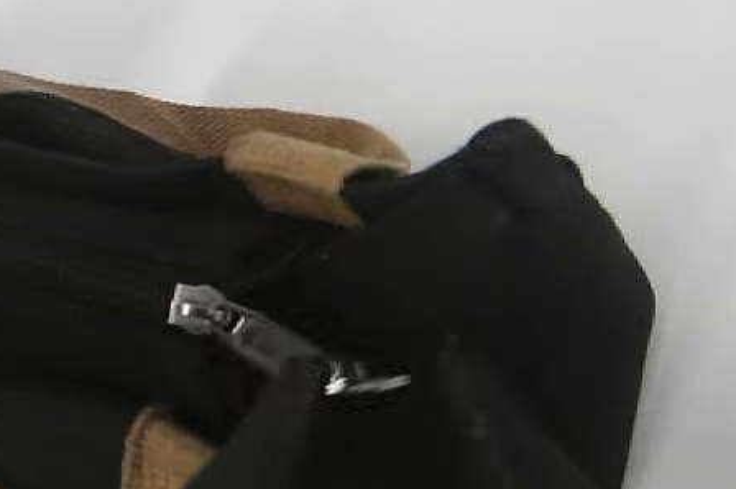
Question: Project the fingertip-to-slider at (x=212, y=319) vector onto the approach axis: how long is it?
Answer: 0.7 in.

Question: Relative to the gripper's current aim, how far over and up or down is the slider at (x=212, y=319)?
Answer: Left by 1.1 in; up by 0.3 in.

